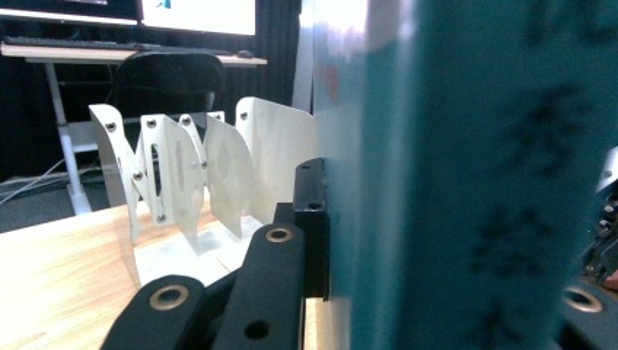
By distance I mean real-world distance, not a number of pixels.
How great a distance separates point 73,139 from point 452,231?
192.0 cm

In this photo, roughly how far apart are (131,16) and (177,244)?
1.584m

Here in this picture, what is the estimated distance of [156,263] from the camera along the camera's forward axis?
0.352m

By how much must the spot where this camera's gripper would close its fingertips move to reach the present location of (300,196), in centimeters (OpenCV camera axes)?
(-1.2, -0.1, -1.5)

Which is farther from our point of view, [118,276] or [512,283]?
[118,276]

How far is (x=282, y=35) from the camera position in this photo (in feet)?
7.368

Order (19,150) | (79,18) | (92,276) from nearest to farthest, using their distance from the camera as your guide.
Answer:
(92,276) < (79,18) < (19,150)

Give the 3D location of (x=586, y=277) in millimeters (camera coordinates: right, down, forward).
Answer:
(282, 104, 319)

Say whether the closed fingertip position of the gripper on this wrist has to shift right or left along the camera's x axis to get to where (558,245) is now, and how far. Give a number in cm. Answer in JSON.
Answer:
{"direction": "right", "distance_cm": 2.2}

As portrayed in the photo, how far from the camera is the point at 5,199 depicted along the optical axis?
151.4cm

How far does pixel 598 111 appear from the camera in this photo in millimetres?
35

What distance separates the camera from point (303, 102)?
2.639 m

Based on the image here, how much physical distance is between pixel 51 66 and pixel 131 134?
512 millimetres

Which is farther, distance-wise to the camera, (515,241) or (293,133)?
(293,133)

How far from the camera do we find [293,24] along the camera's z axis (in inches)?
90.10

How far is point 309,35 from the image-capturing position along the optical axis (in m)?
2.405

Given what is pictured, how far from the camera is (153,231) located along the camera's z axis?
0.407m

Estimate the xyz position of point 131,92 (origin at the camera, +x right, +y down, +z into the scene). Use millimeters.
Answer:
(-637, -298, 1131)

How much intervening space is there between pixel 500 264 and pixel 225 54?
1.870m

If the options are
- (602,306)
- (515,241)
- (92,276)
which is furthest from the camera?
(92,276)

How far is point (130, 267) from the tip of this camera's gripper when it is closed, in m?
0.282

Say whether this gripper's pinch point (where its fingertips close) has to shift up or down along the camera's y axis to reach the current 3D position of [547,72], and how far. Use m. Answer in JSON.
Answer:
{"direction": "up", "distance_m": 0.019}

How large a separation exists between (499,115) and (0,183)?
2226 millimetres

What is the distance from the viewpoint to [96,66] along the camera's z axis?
1639 millimetres

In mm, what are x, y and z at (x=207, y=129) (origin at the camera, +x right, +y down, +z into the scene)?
(-122, -56, 380)

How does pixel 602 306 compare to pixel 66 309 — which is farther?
pixel 66 309

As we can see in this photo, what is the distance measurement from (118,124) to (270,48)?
208.6 centimetres
